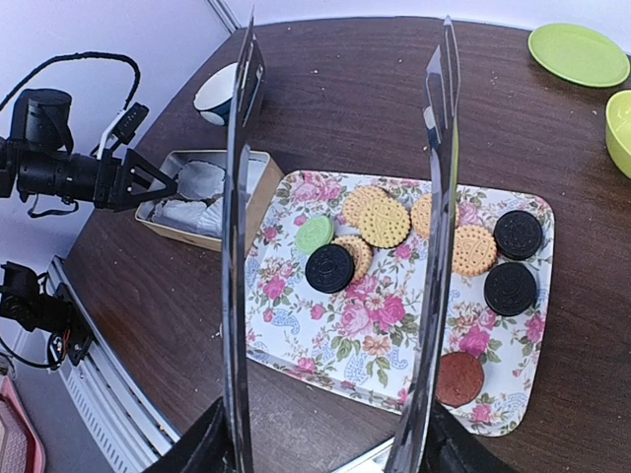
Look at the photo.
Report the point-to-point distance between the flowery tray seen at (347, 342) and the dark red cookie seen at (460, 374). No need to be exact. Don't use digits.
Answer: Eleven centimetres
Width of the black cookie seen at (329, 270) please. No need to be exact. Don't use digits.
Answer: Five centimetres
